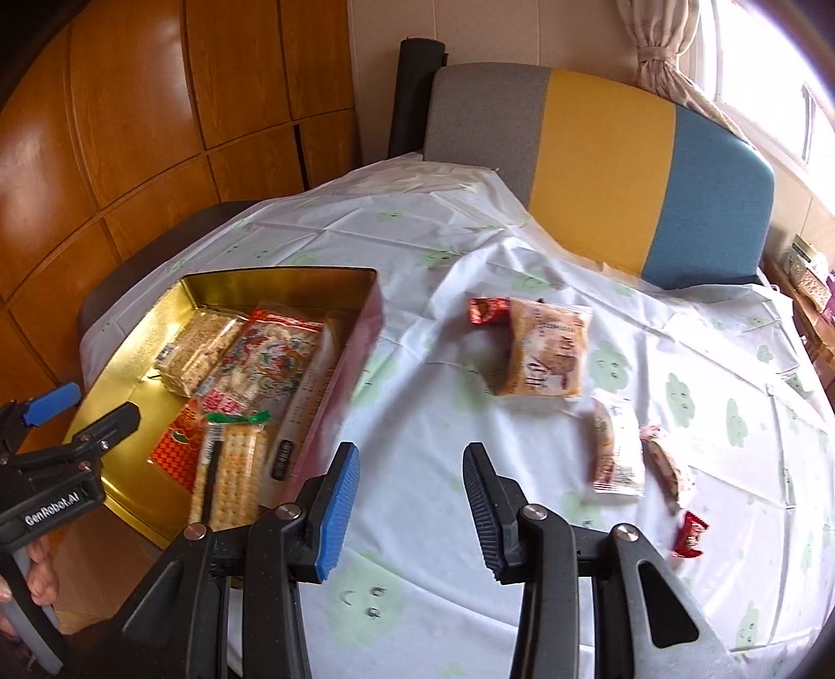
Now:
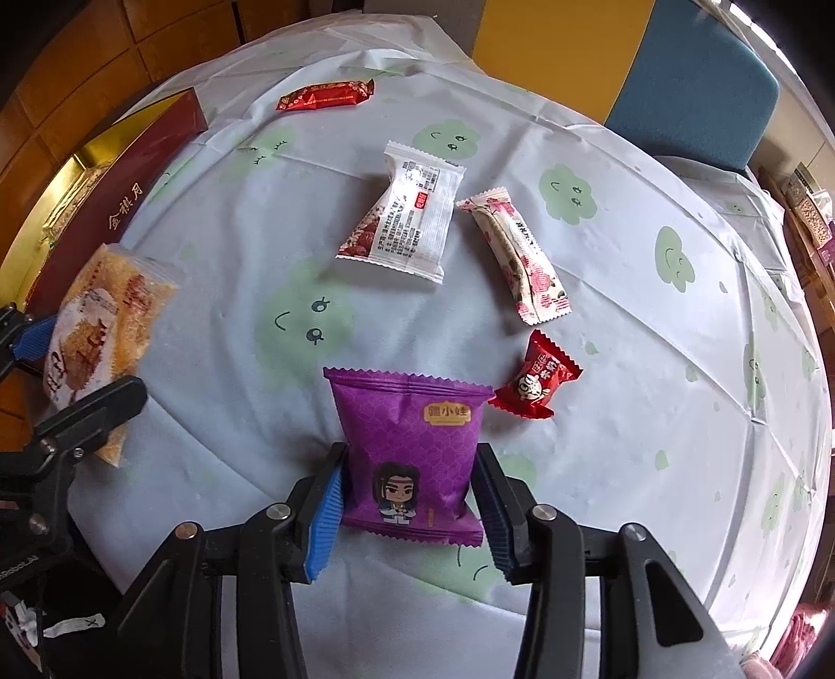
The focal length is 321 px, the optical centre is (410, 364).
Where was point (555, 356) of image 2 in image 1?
[697, 522]
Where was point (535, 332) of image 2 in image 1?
[687, 512]
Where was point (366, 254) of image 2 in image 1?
[609, 486]
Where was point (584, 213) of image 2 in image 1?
[690, 415]
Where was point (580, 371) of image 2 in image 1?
[707, 526]
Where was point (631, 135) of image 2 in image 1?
[665, 272]
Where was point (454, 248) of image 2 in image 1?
[641, 469]
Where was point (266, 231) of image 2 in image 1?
[530, 467]
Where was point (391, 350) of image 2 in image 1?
hidden
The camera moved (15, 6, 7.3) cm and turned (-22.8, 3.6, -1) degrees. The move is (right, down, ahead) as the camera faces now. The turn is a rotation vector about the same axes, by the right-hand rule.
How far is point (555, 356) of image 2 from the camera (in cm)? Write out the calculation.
Match in image 1: (697, 522)
Lens distortion: too large to triangulate
Estimated depth ≈ 12.8 cm
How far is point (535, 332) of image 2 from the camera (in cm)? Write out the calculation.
Match in image 1: (687, 512)
Lens distortion: too large to triangulate
Estimated depth ≈ 13.4 cm
